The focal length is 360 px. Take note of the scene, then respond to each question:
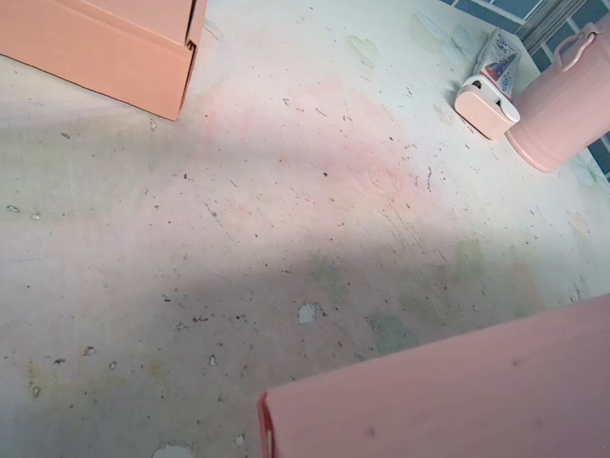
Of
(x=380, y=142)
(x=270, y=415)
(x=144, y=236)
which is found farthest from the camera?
(x=380, y=142)

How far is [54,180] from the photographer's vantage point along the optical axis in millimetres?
174

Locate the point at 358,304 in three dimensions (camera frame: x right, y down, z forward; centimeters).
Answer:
(3.3, 4.5, 22.6)

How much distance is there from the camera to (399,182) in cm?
31.4

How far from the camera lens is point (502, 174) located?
412mm

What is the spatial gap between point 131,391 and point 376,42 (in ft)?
1.302

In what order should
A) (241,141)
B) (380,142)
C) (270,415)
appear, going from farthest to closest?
1. (380,142)
2. (241,141)
3. (270,415)

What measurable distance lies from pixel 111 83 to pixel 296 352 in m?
0.173

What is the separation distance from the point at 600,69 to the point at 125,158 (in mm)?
435

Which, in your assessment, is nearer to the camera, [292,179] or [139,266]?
[139,266]

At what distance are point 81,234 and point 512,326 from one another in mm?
177

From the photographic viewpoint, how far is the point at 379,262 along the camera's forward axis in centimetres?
25.5

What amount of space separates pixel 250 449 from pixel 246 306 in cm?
6.5

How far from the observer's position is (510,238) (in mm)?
355

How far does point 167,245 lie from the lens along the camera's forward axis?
0.605 feet

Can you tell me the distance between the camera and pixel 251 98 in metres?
0.276

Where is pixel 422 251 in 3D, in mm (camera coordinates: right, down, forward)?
(87, 19, 283)

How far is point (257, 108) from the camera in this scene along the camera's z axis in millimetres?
275

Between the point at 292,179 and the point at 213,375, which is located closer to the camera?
the point at 213,375

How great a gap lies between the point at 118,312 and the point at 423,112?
13.51 inches

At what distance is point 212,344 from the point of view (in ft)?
0.552

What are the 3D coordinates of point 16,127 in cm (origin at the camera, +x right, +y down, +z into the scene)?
(-14.3, -4.6, 17.9)
